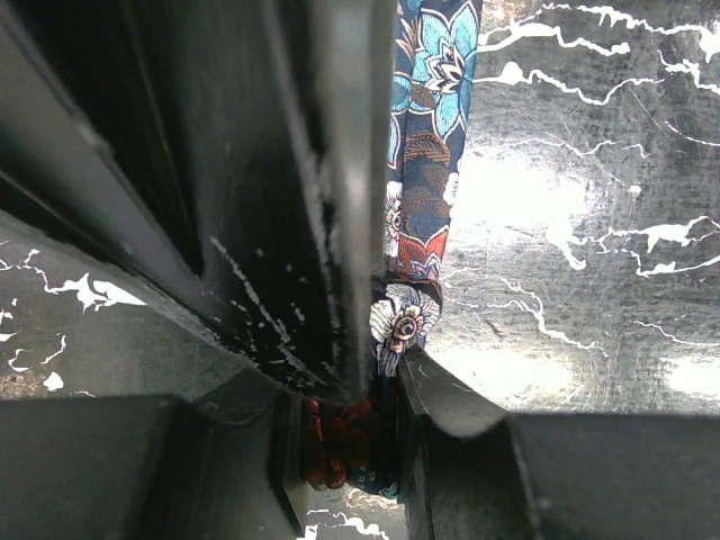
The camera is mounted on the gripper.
Input: Find the distance between the point at x=179, y=389 and the camera. Answer in cm. Reply in plain English.
Output: Estimated at 15.8 cm.
Input: Find the distance between the point at x=548, y=55 and the camera. Answer in cm. Reply in plain English.
Output: Estimated at 14.6 cm.
Input: Find the distance between the point at x=15, y=282 and the camera. Answer in cm. Reply in plain English.
Output: Estimated at 15.1 cm.
Input: Find the distance between the point at x=496, y=253 and the camera. Answer in cm. Reply in plain English.
Output: Estimated at 15.5 cm.
Input: Find the distance between the point at x=528, y=200 and the camera. Answer in cm. Reply in plain English.
Output: Estimated at 15.2 cm.
Input: Find the distance between the point at x=516, y=95 and the camera. Answer in cm. Reply in plain English.
Output: Estimated at 14.7 cm.
Input: Range to the point at x=126, y=93 in cm? Reply in plain English.
Output: Depth: 4.4 cm.
